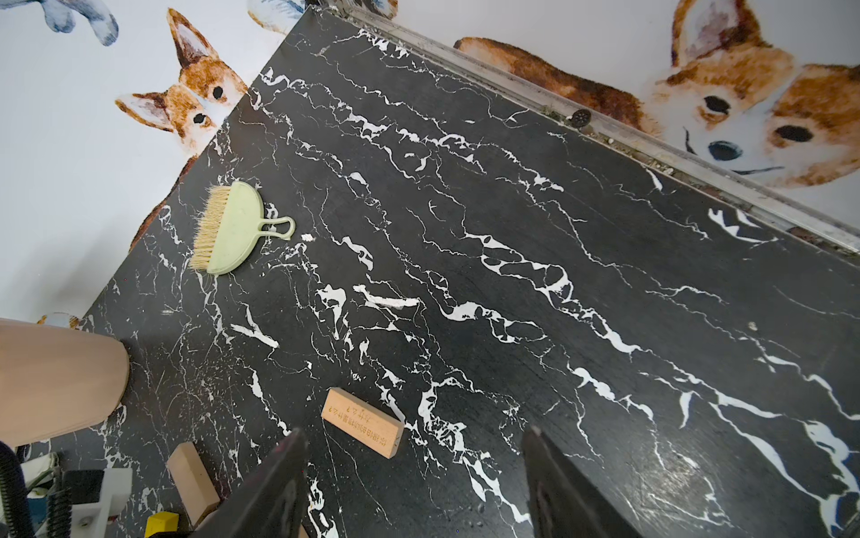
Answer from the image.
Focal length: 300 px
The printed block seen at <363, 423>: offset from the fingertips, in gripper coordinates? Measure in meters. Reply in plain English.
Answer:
The fingertips will meet the printed block seen at <363, 423> after a gripper-frame move of 0.049 meters to the left, 0.137 meters down and 0.116 meters forward.
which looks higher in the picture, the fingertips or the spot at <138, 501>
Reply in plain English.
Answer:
The fingertips are higher in the picture.
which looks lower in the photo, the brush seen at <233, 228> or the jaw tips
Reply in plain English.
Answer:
In the photo, the jaw tips appear lower than the brush seen at <233, 228>.
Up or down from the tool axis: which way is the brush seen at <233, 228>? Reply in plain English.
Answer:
In the tool frame, pointing straight at the brush seen at <233, 228> requires the gripper to move down.
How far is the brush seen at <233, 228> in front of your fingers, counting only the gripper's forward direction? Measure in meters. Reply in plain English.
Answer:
Only counting the approach direction, the brush seen at <233, 228> is forward of the fingertip plane by 0.306 meters.
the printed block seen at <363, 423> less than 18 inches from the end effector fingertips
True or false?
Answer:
True.
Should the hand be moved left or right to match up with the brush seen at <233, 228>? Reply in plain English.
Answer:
The lateral correction needed for the brush seen at <233, 228> is to the left.
